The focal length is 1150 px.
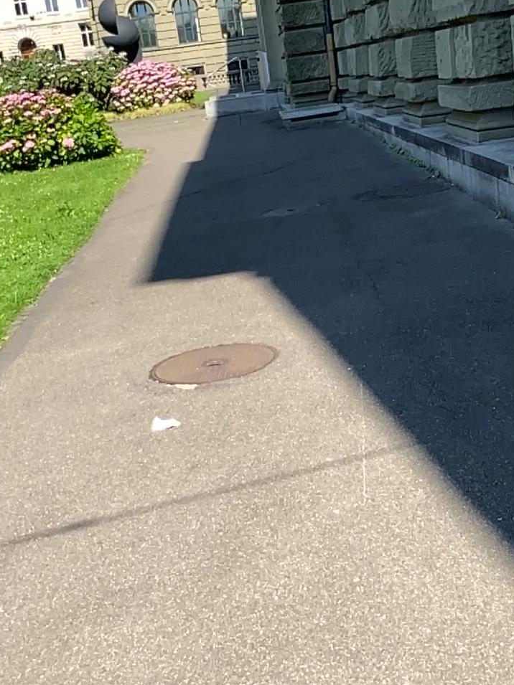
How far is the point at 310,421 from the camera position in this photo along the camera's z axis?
462cm

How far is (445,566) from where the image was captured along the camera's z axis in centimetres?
327

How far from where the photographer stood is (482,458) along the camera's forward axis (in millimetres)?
3965

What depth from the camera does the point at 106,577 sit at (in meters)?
3.55

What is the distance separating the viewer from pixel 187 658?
3004mm

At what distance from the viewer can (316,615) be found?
312 cm

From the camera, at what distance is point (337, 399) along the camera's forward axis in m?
4.82

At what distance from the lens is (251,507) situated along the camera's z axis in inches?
154

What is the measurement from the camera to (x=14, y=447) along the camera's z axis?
4.86 m
